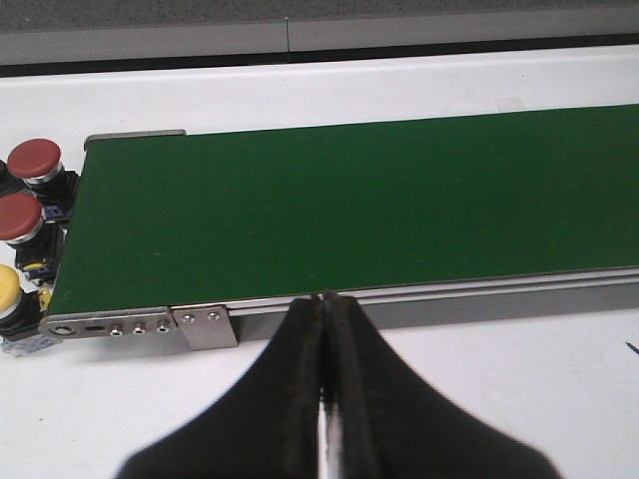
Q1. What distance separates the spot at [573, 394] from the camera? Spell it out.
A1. fourteen inches

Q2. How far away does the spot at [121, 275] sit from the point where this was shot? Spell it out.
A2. thirteen inches

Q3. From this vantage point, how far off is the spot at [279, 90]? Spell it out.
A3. twenty-one inches

